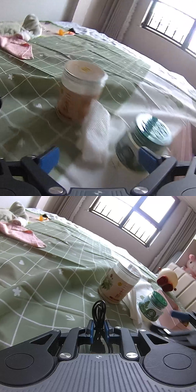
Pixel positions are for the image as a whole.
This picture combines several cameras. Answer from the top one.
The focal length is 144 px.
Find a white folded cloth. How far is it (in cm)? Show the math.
Location: (96, 134)
Opposite edges: (92, 163), (96, 100)
Span in the image = √((96 − 92)² + (163 − 100)²) = 63 px
Physical span ≈ 10.3 cm
Distance from the camera = focal length × physical span ÷ span in the image = 144 × 10.3 ÷ 63 = 23.5 cm
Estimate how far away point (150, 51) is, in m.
1.815
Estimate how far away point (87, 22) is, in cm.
170.4
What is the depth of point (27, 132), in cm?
20.3
